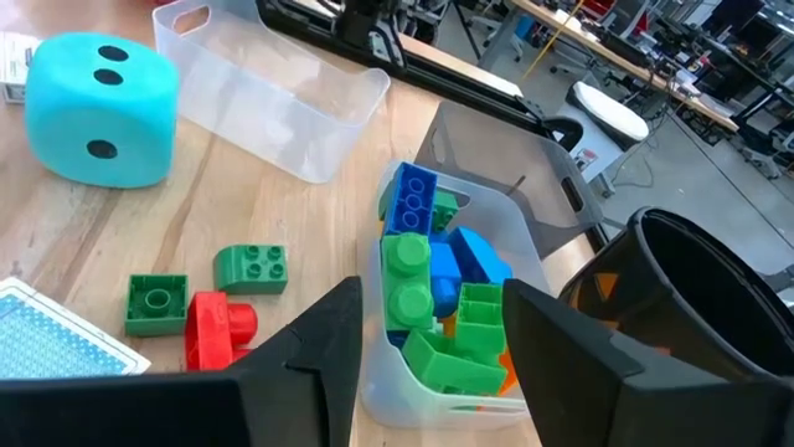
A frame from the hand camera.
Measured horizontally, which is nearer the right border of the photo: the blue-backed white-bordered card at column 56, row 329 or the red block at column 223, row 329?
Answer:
the red block
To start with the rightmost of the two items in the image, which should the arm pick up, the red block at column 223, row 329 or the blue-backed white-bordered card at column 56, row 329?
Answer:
the red block
